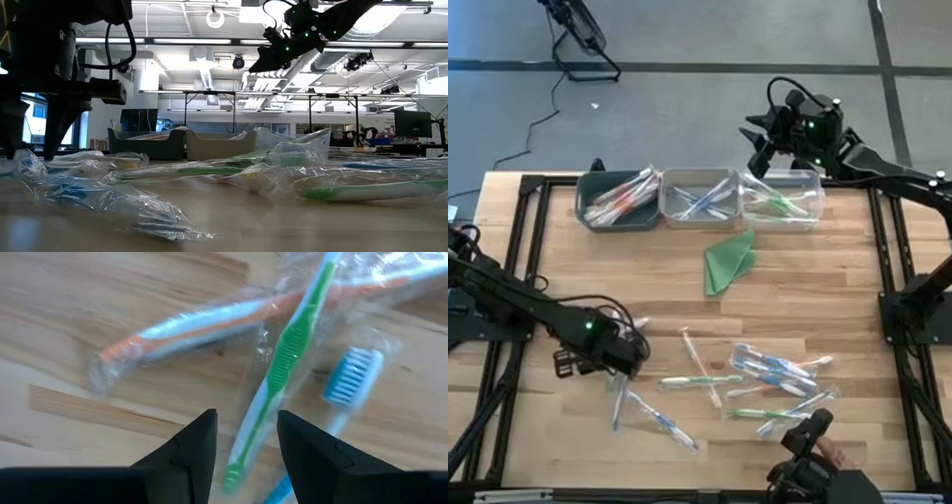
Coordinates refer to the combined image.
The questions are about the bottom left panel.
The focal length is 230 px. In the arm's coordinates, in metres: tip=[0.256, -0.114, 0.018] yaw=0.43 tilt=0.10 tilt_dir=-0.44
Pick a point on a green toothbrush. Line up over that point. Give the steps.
Green toothbrush: pixel (288, 357)
Spot straight below the gripper: (242, 404)
Error right in the image ≈ 0.021 m
Error up in the image ≈ 0.028 m
Image right, in the arm's axes = (cos(yaw), sin(yaw)) = (cos(0.43), sin(0.43)) = (0.909, 0.417)
Image up, in the arm's axes = (-sin(yaw), cos(yaw)) = (-0.417, 0.909)
Move = error right × image right + error up × image up = 0.021 × (0.909, 0.417) + 0.028 × (-0.417, 0.909) = (0.007, 0.034) m
Goal = tip + move = (0.256, -0.114) + (0.007, 0.034) = (0.263, -0.080) m
Distance to move = √(0.007² + 0.034²) = 0.035 m
Lined up to begin with (within 0.02 m)? 0.035 ≥ 0.02, so no
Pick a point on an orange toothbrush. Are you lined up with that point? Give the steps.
Orange toothbrush: pixel (189, 325)
Spot straight below the gripper: (242, 404)
Error right in the image ≈ -0.026 m
Error up in the image ≈ 0.042 m
Image right, in the arm's axes = (cos(yaw), sin(yaw)) = (cos(0.43), sin(0.43)) = (0.909, 0.417)
Image up, in the arm's axes = (-sin(yaw), cos(yaw)) = (-0.417, 0.909)
Move = error right × image right + error up × image up = -0.026 × (0.909, 0.417) + 0.042 × (-0.417, 0.909) = (-0.041, 0.027) m
Goal = tip + move = (0.256, -0.114) + (-0.041, 0.027) = (0.215, -0.087) m
Distance to move = √((-0.041)² + 0.027²) = 0.049 m
Lined up (within 0.02 m)? 0.049 ≥ 0.02, so no
